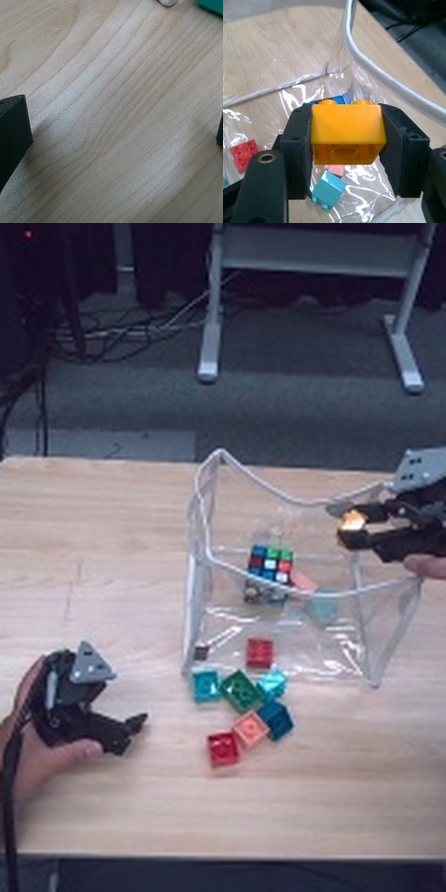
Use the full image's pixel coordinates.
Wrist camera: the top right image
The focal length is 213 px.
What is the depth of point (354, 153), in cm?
10.3
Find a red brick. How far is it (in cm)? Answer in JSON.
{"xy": [243, 153], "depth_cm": 26.7}
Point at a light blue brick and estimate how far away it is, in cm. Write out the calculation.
Pixel: (328, 190)
Opposite edges: (320, 202), (336, 177)
Span in pixels = √((336 - 320)² + (202 - 177)²) = 30 px
Actual span ≈ 3.4 cm
Distance from the camera = focal length · actual span / span in pixels = 213 · 3.4 / 30 = 24.1 cm
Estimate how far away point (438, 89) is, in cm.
40.6
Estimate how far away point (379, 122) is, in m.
0.09
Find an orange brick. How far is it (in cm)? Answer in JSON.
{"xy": [347, 131], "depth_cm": 9.1}
